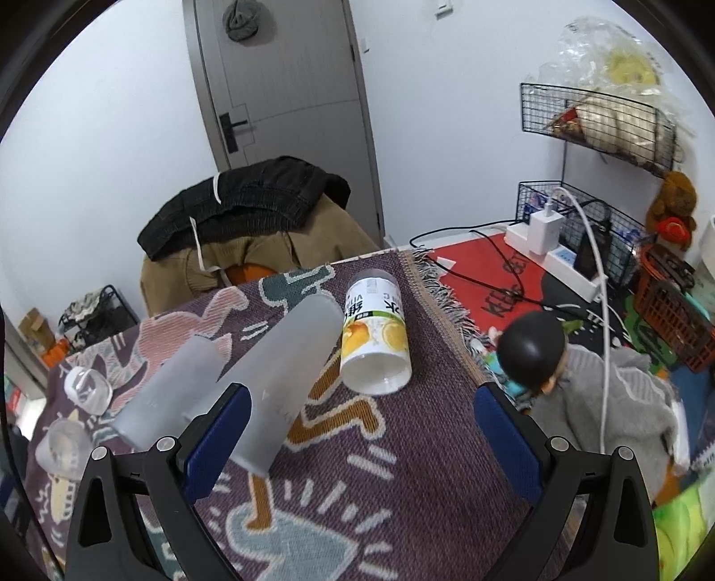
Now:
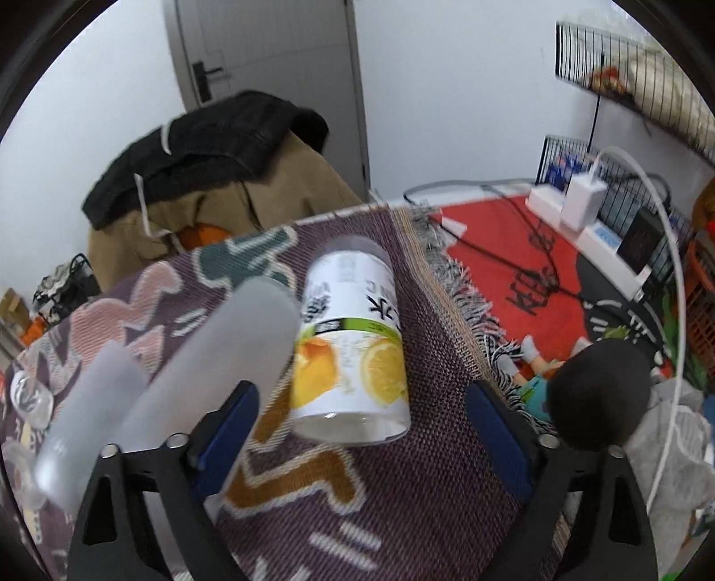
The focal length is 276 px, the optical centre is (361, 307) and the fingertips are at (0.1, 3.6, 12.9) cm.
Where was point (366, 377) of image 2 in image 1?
[385, 337]
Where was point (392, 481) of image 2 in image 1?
[402, 416]
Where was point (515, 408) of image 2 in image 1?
[482, 368]
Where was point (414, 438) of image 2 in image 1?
[416, 390]
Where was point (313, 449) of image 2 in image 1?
[350, 399]
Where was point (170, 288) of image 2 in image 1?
[238, 305]
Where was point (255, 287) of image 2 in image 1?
[314, 299]
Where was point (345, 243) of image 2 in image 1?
[368, 273]
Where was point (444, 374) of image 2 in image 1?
[435, 352]
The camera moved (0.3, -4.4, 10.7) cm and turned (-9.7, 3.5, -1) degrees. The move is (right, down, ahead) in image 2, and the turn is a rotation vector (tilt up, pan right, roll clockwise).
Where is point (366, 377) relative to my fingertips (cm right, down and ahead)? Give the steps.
In image 1: (385, 337)
Lens distortion: small
Corrected for the turn = (385, 337) rotated by (9.7, -3.5, 1) degrees = (368, 290)
Parallax in y = 290 - 377 = -87 px
Pixels from centre = 290 - 307 = -17 px
Depth = (focal length × move down - pixels from centre × move ahead) / parallax = (276 × (-4.4) - (-17) × 10.7) / (-87) = (-1214.4 - (-181.9)) / (-87) = -1032.5 / (-87) = 11.9 cm
Right of the camera = (x - centre x) × depth / focal length = (366 - 361) × 11.9 / 276 = 0.2 cm
Down from the camera = (y - centre y) × depth / focal length = (377 - 307) × 11.9 / 276 = 3.0 cm
From the fingertips = (right, down, depth) - fingertips = (0.2, 3.0, 11.9) - (0.1, 3.6, 12.9) = (0.1, -0.6, -1.0) cm
Is that point where the fingertips would close? yes
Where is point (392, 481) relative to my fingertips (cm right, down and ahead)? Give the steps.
In image 1: (402, 416)
Lens distortion: too large to triangulate
Estimated depth ≈ 13.7 cm
Right of the camera ≈ 1.8 cm
Down from the camera ≈ 10.1 cm
From the fingertips = (right, down, depth) - fingertips = (1.8, 10.1, 13.7) - (0.1, 3.6, 12.9) = (1.7, 6.5, 0.8) cm
Is that point where the fingertips would close? no
